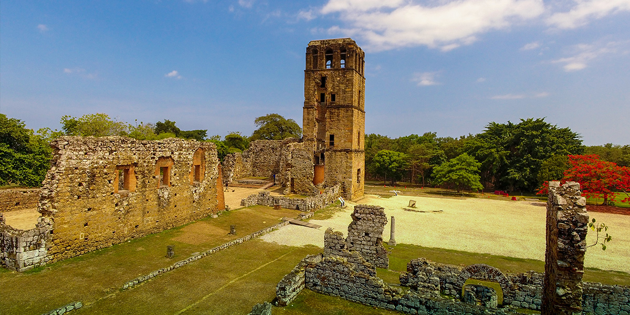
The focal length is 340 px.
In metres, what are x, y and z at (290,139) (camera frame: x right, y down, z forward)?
(-2.59, -1.88, 35.03)

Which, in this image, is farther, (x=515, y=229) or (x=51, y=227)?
(x=515, y=229)

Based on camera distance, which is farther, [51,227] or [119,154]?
[119,154]

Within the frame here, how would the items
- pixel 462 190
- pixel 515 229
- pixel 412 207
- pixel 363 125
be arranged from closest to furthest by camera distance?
pixel 515 229, pixel 412 207, pixel 363 125, pixel 462 190

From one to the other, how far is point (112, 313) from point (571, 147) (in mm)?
39361

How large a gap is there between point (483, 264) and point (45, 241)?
1255 centimetres

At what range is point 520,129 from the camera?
35875mm

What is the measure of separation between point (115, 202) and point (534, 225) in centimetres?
2077

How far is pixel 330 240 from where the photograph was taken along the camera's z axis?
33.6 feet

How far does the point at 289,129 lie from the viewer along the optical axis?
58094mm

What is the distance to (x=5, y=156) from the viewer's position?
2136 centimetres

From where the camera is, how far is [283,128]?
5788 cm

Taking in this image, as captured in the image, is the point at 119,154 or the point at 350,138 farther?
the point at 350,138

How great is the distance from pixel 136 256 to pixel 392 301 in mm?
8672

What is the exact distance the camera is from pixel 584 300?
297 inches

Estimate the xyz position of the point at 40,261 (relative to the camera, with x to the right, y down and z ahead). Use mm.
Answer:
(-8346, 3171, 10281)

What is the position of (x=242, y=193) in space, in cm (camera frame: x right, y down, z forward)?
(-584, 295, 2734)

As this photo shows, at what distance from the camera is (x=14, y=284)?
29.5 ft

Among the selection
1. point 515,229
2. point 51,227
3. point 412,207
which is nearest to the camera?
point 51,227

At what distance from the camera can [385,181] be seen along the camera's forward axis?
43719mm

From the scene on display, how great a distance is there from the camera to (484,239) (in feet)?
51.1

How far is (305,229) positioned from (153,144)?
25.7 ft

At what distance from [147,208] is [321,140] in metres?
17.1
